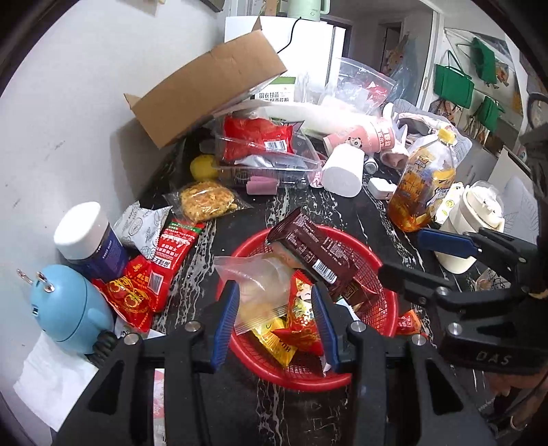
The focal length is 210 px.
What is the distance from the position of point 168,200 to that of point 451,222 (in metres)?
0.466

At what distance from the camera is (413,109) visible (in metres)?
0.595

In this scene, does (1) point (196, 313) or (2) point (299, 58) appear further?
(2) point (299, 58)

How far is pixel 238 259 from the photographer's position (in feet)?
0.587

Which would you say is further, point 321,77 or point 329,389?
point 321,77

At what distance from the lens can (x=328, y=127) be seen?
0.472 metres

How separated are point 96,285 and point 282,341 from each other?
220 millimetres

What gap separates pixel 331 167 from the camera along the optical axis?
1.188 ft

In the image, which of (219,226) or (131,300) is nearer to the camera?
(131,300)

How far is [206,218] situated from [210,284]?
0.110m

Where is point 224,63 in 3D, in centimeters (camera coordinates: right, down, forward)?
(-6.8, -23.8, 22.1)

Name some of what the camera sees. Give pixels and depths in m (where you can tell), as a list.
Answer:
- red mesh basket [368, 256]
- cardboard box [209, 93]: 0.242 m
- red packet [260, 141]
- noodle cake packet [207, 201]: 0.312 m
- red-and-gold packet [303, 319]: 0.156 m
- blue jar [91, 238]

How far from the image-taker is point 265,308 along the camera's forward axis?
17.2cm

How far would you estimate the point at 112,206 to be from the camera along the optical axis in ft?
0.913

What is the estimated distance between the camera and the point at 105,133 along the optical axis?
228mm

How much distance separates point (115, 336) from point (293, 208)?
319mm

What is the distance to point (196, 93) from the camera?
236 millimetres

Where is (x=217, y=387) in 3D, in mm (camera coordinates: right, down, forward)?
(-55, 154, 161)
